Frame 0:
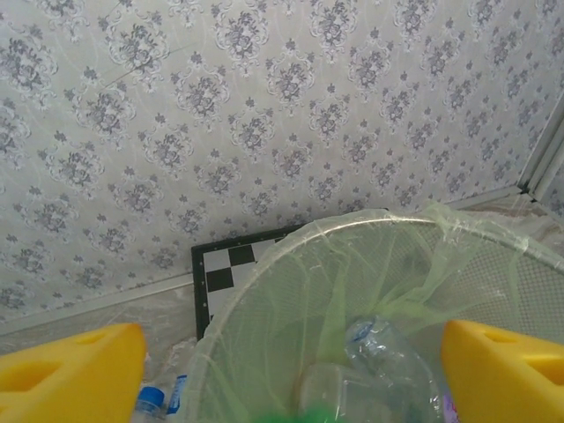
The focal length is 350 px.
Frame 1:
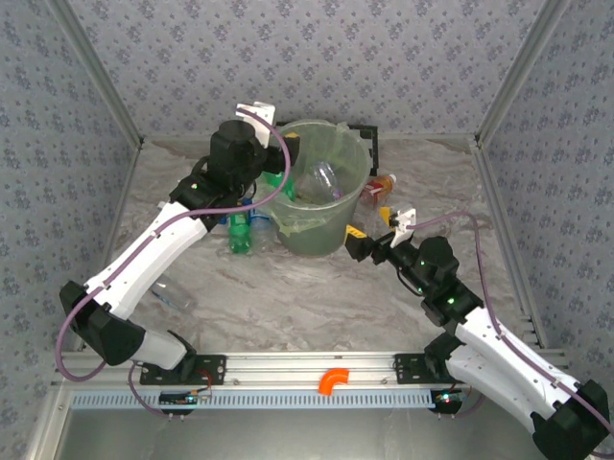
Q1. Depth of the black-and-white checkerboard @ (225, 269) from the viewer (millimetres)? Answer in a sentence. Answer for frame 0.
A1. The camera is separated from the black-and-white checkerboard @ (225, 269) by 544 mm.

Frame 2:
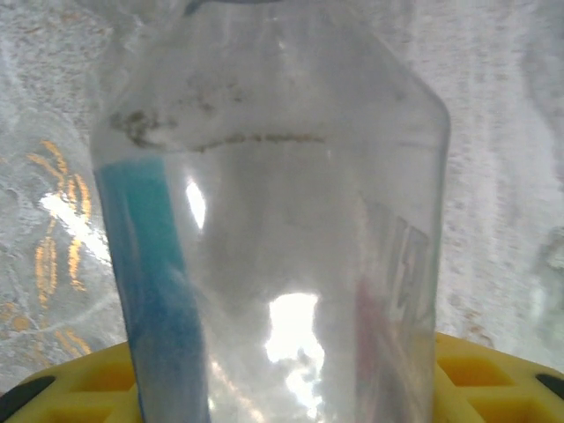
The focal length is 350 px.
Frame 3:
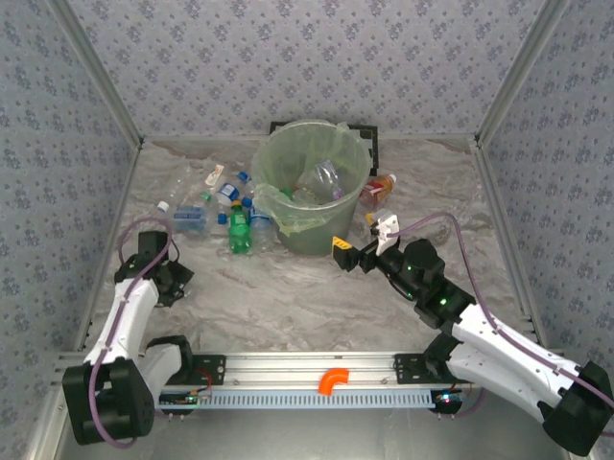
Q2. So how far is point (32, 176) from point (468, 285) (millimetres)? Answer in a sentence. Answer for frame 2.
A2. The straight-line distance between point (32, 176) and point (468, 285) is 180 mm.

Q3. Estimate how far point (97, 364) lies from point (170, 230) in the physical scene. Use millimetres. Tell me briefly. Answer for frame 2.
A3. Straight-line distance, point (170, 230) to point (97, 364): 36 mm.

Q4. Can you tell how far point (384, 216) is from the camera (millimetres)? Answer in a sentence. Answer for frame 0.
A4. Point (384, 216) lies at roughly 266 mm from the camera.

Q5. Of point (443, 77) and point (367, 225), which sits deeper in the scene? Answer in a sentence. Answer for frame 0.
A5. Comparing point (367, 225) and point (443, 77), the more distant object is point (443, 77).

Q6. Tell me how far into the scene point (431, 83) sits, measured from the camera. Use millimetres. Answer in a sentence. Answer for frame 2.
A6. From the lens, point (431, 83) is about 135 mm away.

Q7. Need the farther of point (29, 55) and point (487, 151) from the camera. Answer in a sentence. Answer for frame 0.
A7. Out of point (29, 55) and point (487, 151), the one further from the camera is point (487, 151).

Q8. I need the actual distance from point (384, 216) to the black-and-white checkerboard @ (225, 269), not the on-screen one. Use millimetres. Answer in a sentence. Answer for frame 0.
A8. The real-world distance between point (384, 216) and the black-and-white checkerboard @ (225, 269) is approximately 338 mm.

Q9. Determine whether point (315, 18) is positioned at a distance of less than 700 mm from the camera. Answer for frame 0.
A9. Yes

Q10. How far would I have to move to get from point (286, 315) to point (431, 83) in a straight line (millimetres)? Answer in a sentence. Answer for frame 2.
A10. The Euclidean distance from point (286, 315) to point (431, 83) measures 118 mm.

